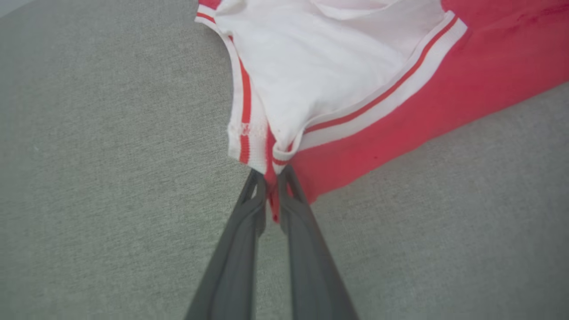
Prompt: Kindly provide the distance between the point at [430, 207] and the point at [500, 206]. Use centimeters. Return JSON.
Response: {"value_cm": 4.7}

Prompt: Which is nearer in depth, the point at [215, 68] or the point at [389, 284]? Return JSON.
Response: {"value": "point at [389, 284]"}

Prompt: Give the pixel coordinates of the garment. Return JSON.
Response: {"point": [400, 111]}

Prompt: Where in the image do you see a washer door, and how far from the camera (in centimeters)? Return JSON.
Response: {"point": null, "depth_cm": null}

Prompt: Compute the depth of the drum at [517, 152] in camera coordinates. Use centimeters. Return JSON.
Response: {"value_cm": null}

